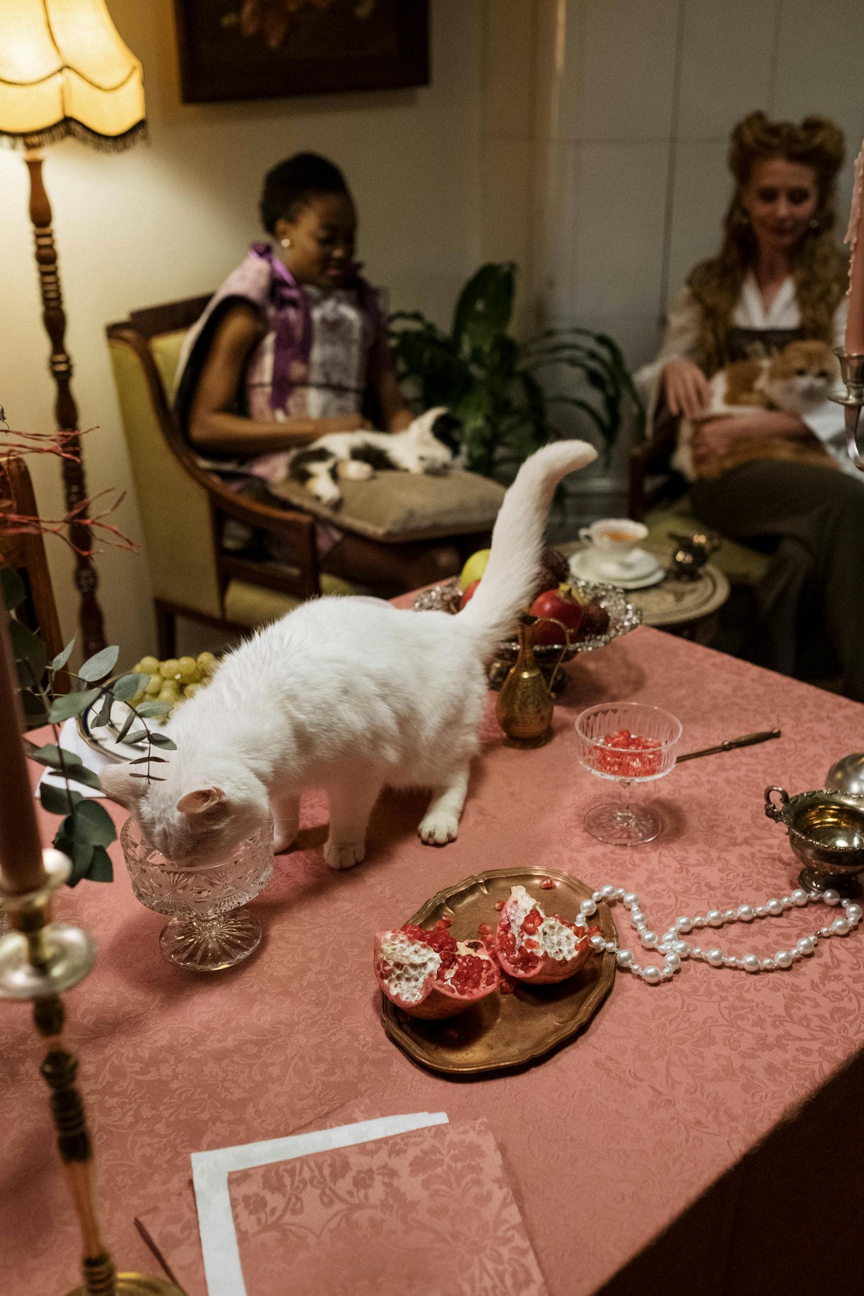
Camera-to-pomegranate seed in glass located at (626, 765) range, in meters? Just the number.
1.51

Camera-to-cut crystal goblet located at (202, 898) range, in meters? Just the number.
1.36

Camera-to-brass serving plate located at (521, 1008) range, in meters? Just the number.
1.34

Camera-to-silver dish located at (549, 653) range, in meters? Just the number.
1.69

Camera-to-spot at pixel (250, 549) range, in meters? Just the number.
2.48

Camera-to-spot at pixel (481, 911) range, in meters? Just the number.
1.43

